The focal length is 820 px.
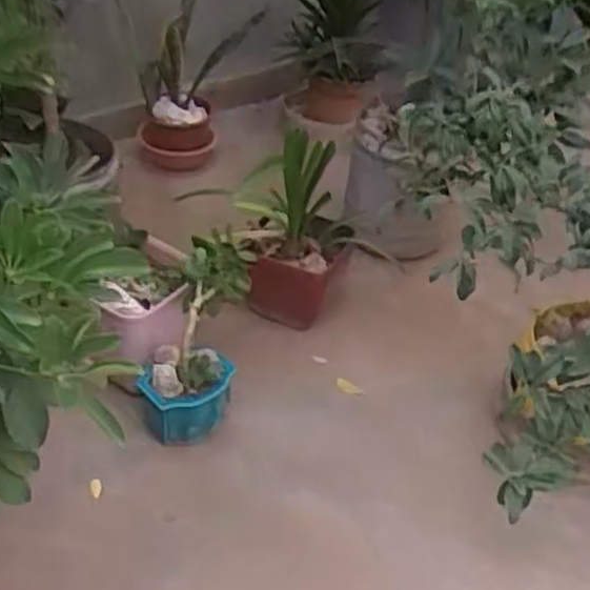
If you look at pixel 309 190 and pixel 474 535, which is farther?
pixel 309 190

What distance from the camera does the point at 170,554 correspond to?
5.114ft

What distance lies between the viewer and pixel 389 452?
1747 mm

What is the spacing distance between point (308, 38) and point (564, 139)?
4.657 feet

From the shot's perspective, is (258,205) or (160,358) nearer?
(160,358)

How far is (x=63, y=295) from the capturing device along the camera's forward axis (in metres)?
0.711

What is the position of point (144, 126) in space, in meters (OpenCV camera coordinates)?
(-0.460, -0.515, 2.568)

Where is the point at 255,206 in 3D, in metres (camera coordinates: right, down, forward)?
(-0.092, -0.203, 1.913)

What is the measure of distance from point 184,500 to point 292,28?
68.29 inches

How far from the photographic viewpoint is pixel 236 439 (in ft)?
5.754

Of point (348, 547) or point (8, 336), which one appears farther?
point (348, 547)

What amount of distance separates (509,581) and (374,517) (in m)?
0.284

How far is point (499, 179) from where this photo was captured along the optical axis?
124.7cm

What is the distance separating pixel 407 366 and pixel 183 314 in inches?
22.71

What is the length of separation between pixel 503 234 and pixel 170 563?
87.4 centimetres

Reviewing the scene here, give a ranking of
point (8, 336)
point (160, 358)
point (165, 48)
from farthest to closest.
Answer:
point (165, 48) → point (160, 358) → point (8, 336)

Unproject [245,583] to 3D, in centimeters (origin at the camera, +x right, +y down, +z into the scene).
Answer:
(-9.4, 54.5, 153.3)

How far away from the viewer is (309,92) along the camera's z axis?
2.794m

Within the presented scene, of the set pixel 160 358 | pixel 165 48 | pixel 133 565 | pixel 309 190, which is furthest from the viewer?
pixel 165 48

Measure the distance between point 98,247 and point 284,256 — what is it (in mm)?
1234

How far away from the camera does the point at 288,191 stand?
6.150 ft

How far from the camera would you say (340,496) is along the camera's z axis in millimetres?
1669

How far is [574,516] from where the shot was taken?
1.642 meters
